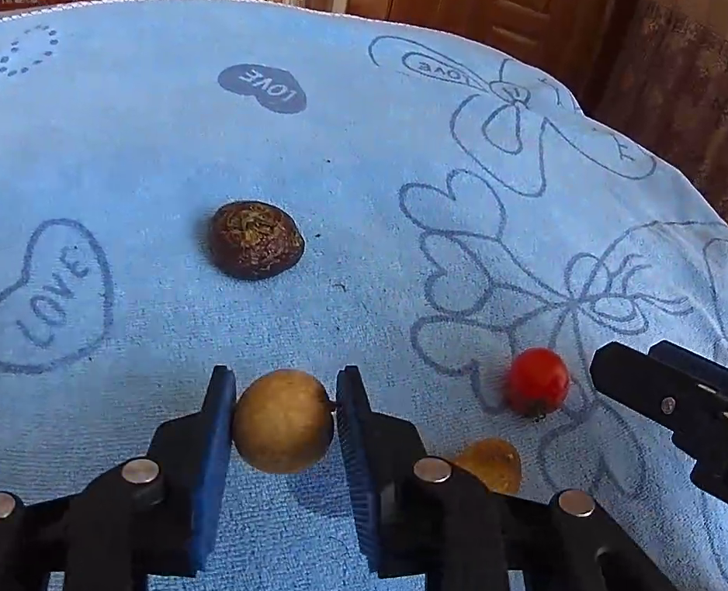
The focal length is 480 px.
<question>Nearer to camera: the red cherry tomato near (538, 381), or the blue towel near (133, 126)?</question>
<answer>Should be the red cherry tomato.</answer>
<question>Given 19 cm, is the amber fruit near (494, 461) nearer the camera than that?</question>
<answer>Yes</answer>
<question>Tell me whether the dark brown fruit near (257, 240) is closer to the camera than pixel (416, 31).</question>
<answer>Yes</answer>
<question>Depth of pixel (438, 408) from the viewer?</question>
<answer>It's 18 cm away.</answer>
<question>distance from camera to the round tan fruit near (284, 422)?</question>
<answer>It's roughly 11 cm from the lens.</answer>
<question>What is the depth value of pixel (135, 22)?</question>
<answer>Estimated at 34 cm.</answer>
